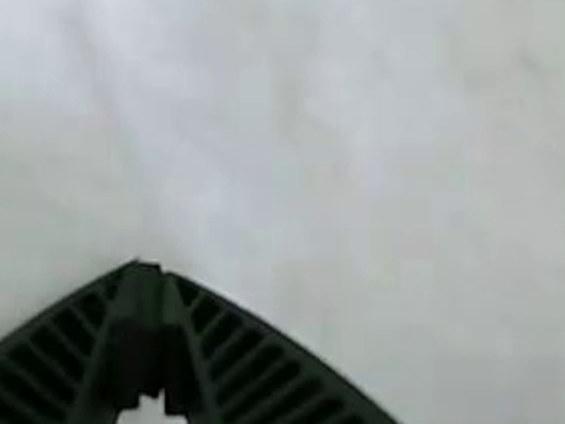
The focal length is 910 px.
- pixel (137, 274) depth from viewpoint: 0.122 metres
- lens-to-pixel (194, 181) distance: 0.121 metres
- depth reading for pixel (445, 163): 0.122 metres
